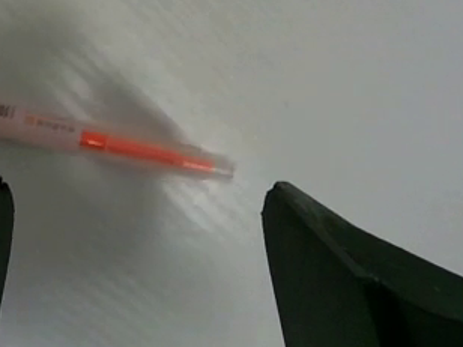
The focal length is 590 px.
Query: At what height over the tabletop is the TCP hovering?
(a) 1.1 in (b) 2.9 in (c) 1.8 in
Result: (c)
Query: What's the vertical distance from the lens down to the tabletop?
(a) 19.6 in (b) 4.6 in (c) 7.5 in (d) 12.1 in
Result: (c)
